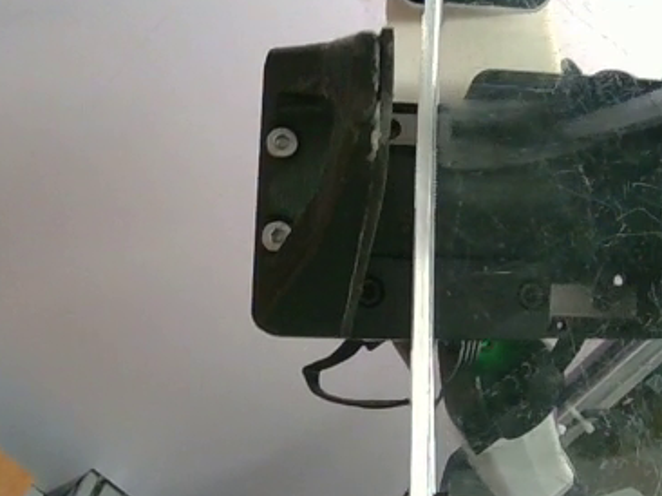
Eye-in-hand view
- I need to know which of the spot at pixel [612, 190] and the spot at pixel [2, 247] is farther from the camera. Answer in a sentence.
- Of the spot at pixel [612, 190] and the spot at pixel [2, 247], the one farther from the camera is the spot at pixel [2, 247].
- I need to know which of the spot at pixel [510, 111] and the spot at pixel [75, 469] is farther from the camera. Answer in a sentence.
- Of the spot at pixel [510, 111] and the spot at pixel [75, 469], the one farther from the camera is the spot at pixel [75, 469].
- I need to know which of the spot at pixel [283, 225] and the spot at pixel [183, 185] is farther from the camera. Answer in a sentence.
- Of the spot at pixel [283, 225] and the spot at pixel [183, 185], the one farther from the camera is the spot at pixel [183, 185].
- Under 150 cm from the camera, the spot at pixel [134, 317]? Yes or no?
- yes
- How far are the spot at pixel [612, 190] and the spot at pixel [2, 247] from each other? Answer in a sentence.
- The straight-line distance between the spot at pixel [612, 190] and the spot at pixel [2, 247] is 58.6 cm.
